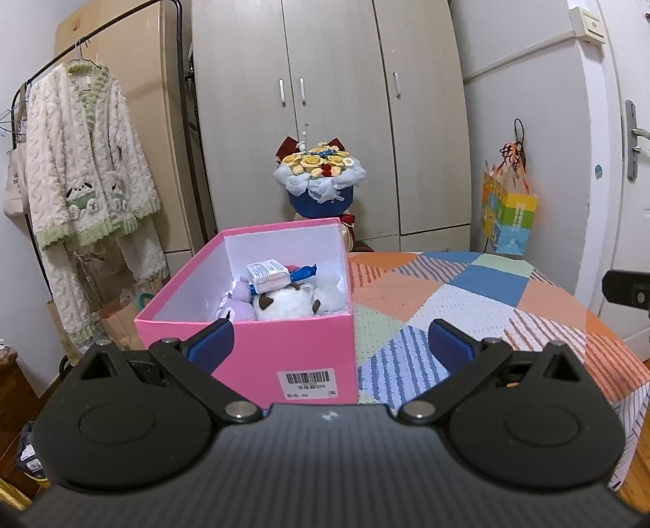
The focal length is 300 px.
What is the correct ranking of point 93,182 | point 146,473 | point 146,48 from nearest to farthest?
point 146,473 → point 93,182 → point 146,48

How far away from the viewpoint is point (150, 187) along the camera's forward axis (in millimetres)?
994

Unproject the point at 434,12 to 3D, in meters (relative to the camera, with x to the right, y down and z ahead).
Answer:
(0.438, -0.982, 0.902)

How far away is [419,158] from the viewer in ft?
3.61

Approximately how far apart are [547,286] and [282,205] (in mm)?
896

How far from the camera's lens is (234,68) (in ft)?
2.97

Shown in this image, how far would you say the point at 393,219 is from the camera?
1.17 meters

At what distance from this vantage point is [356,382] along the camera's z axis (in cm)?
25.0

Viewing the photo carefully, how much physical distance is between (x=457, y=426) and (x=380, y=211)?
1128 millimetres

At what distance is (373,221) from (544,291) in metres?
0.80

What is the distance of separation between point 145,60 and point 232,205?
30.39 inches

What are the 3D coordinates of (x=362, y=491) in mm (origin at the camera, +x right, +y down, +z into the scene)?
(6, 40, 38)

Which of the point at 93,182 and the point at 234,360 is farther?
the point at 93,182

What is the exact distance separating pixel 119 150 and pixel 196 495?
3.968ft

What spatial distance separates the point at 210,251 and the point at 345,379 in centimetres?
29.0

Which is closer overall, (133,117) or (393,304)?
(393,304)

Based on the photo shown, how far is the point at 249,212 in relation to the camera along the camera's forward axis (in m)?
1.08

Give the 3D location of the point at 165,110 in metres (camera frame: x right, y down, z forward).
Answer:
(-0.656, -0.569, 1.005)

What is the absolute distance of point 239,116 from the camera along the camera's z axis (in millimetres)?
969

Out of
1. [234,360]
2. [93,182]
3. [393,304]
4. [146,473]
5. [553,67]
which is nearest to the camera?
[146,473]

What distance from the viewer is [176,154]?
1.09m

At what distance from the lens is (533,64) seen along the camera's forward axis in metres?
0.61

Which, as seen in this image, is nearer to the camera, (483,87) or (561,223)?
(561,223)
